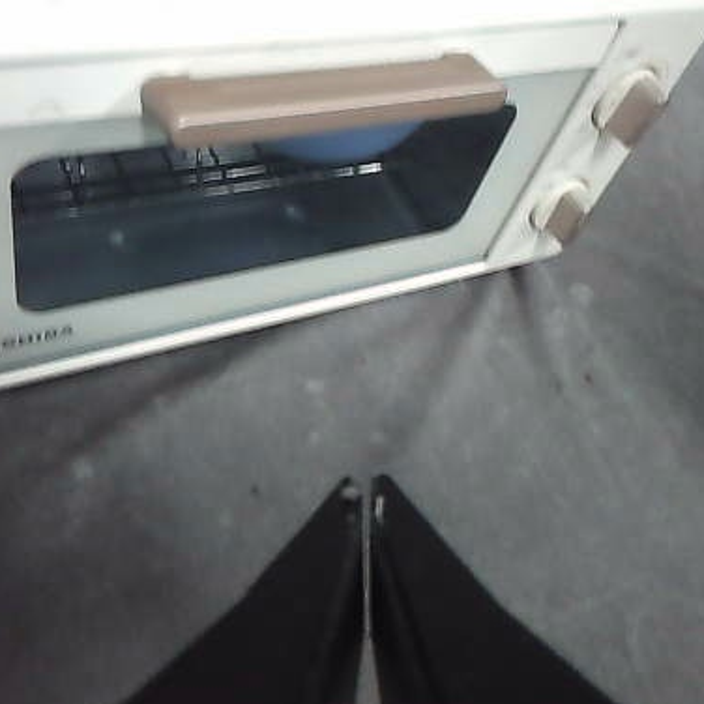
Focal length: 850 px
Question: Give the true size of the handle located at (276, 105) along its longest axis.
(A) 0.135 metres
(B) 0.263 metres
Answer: A

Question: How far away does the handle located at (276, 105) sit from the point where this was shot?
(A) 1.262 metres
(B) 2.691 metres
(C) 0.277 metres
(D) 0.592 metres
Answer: C

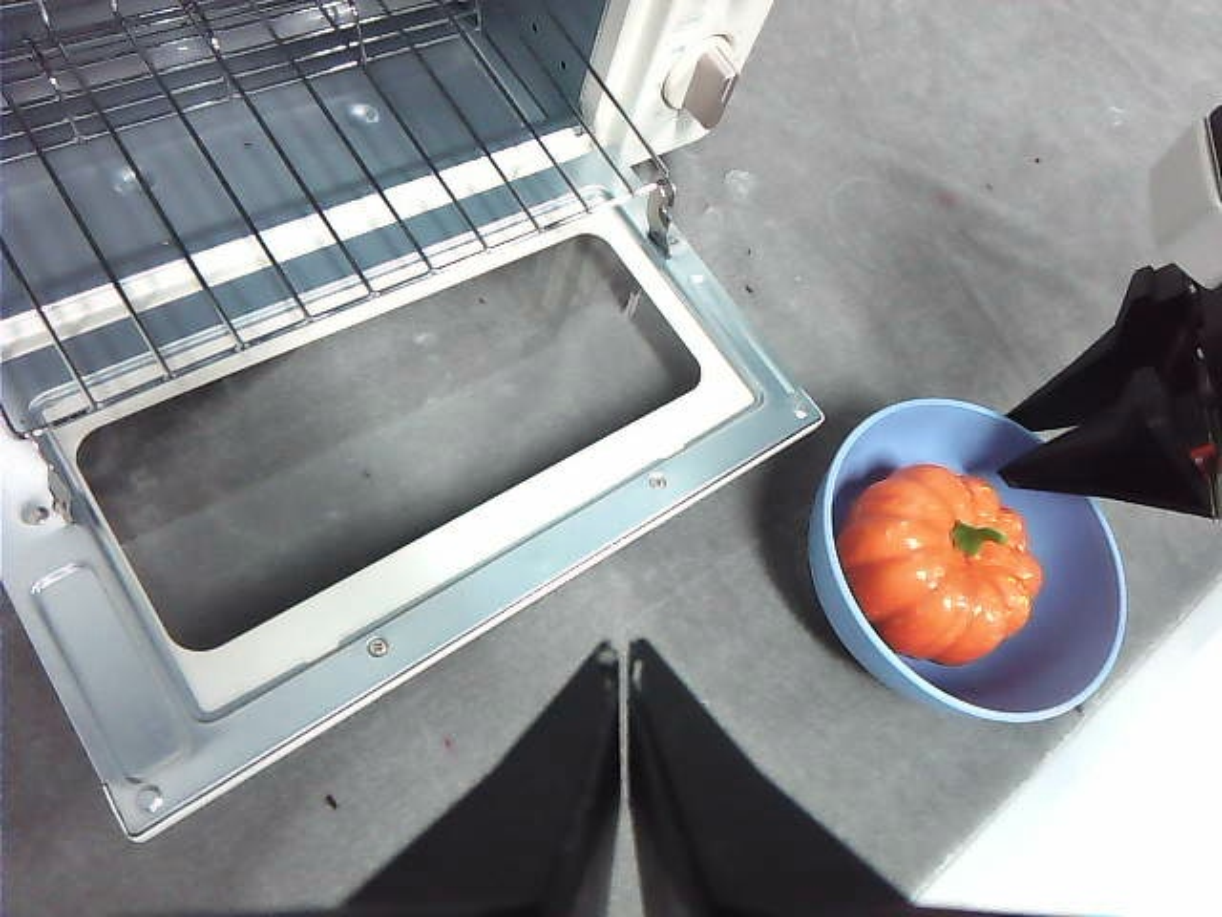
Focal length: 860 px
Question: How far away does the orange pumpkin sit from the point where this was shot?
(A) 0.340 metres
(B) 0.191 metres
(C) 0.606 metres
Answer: A

